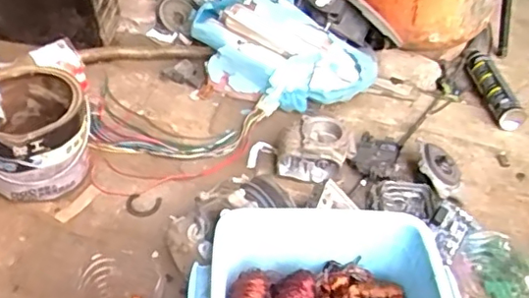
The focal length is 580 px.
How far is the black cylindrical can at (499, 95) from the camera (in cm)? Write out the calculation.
Edges: (470, 52), (517, 128)
Actual size ≈ 18.1 cm
Size in pixels = √((517 − 470)² + (128 − 52)²) = 89 px
Distance = focal length × actual size ÷ size in pixels = 580 × 18.1 ÷ 89 = 118.0 cm
